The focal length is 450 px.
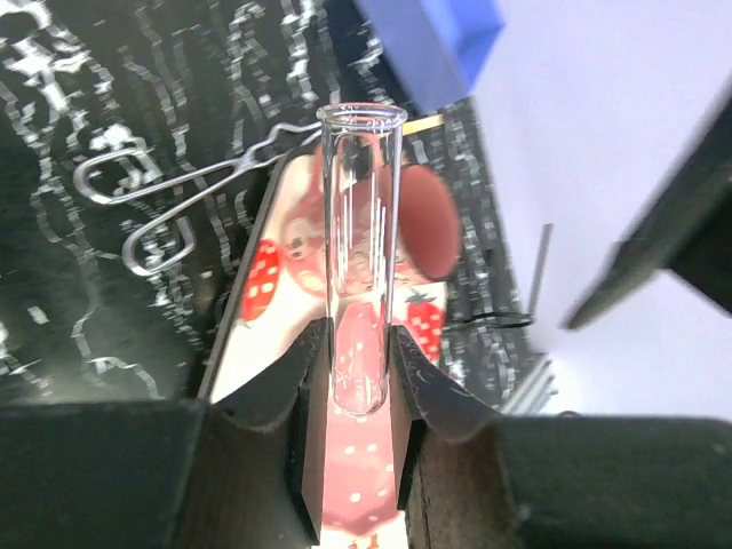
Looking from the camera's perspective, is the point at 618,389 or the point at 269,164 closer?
the point at 269,164

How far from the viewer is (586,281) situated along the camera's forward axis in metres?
0.736

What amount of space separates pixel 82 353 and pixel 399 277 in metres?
0.197

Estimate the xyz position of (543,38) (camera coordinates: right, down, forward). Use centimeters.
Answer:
(27.1, -37.0, 68.0)

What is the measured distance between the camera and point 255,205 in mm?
354

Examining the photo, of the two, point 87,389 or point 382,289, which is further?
point 87,389

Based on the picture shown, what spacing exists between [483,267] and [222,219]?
16.92 inches

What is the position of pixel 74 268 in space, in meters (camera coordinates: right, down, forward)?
(-0.166, -0.006, 0.251)

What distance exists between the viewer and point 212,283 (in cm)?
31.6

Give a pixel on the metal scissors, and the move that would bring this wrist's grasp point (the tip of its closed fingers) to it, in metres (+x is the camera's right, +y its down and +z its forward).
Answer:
(195, 200), offset (-0.120, -0.074, 0.164)

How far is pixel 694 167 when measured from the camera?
168mm

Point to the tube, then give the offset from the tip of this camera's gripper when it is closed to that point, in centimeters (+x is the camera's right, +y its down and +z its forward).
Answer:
(360, 229), offset (0.0, -3.2, -3.4)

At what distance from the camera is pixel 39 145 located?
24.5cm

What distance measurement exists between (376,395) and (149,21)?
1.023 feet

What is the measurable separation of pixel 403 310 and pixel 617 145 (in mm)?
446

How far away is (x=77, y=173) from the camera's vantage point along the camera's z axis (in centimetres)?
25.7

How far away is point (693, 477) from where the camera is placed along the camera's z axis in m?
0.032

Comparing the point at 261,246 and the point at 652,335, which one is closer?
the point at 261,246

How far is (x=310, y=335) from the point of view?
0.130 m
